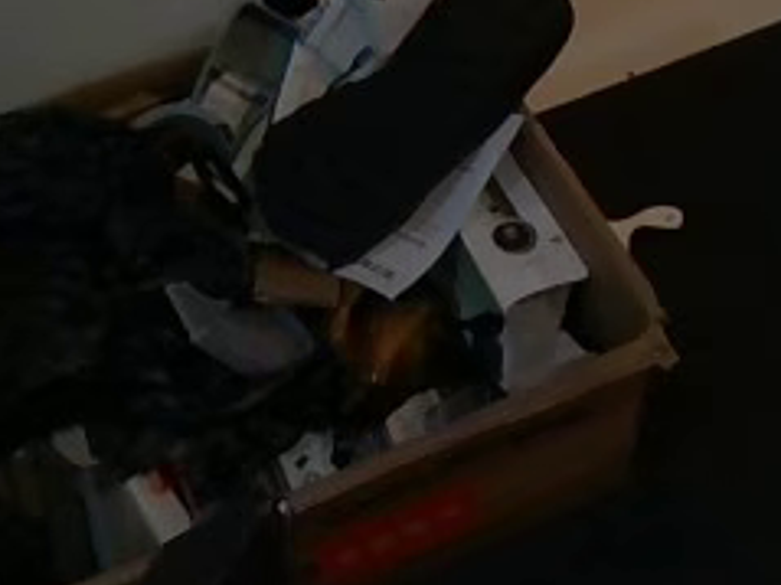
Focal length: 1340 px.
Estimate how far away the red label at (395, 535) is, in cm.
67.0
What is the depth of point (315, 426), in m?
0.664
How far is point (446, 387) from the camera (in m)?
0.694
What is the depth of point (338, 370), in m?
0.653
